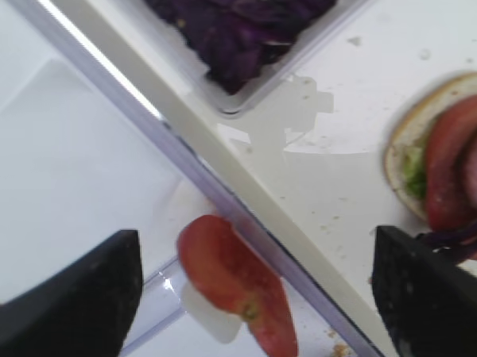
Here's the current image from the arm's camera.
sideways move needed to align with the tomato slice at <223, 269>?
0.6 in to the left
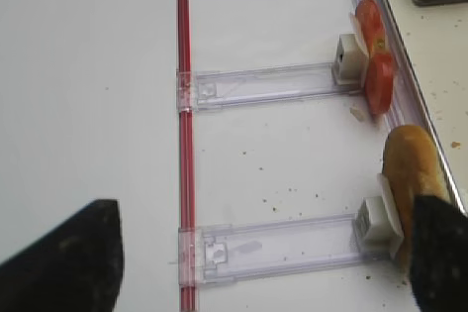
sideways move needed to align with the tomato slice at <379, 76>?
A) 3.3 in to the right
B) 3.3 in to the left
A
